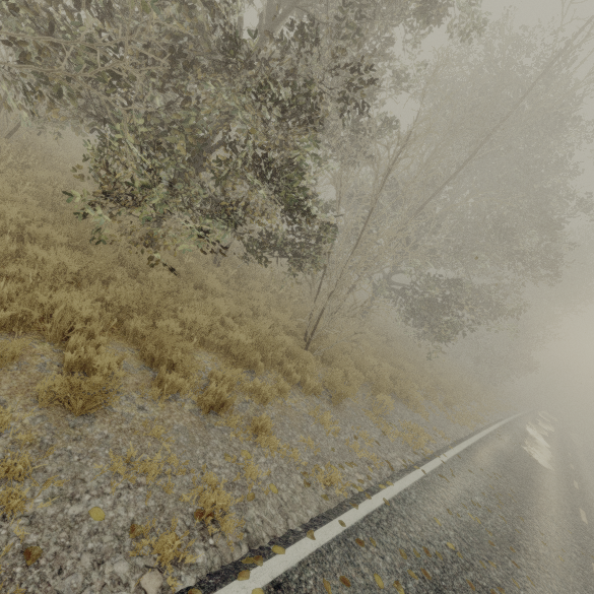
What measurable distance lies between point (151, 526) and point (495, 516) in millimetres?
7651

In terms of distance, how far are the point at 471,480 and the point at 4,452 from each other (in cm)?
950

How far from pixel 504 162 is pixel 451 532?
1784 centimetres

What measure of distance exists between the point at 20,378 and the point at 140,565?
2.42 metres

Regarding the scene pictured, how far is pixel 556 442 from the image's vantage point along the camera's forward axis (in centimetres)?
2467

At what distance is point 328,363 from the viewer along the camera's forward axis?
10.6m

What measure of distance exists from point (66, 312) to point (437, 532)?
22.3ft

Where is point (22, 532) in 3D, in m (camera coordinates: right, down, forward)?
(-2.11, 1.81, 2.52)

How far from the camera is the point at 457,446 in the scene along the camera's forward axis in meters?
10.3

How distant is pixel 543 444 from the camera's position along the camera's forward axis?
20.1 metres

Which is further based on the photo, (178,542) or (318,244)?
(318,244)

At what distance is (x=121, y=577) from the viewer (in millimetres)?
2683

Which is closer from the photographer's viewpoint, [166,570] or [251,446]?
[166,570]

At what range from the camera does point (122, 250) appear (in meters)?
8.03

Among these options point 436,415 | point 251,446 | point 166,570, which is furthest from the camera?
point 436,415

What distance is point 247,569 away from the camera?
3222 mm

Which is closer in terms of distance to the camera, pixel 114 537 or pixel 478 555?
pixel 114 537

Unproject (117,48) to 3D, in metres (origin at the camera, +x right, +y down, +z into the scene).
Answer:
(-2.96, -4.10, 5.26)

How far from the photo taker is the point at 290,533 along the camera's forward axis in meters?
3.95

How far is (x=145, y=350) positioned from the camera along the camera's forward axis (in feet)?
16.5

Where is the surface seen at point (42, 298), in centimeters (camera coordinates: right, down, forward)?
(-348, 1, 442)

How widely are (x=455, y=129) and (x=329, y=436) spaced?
1242 cm

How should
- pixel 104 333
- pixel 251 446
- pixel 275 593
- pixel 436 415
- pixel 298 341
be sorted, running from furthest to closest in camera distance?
pixel 436 415
pixel 298 341
pixel 104 333
pixel 251 446
pixel 275 593
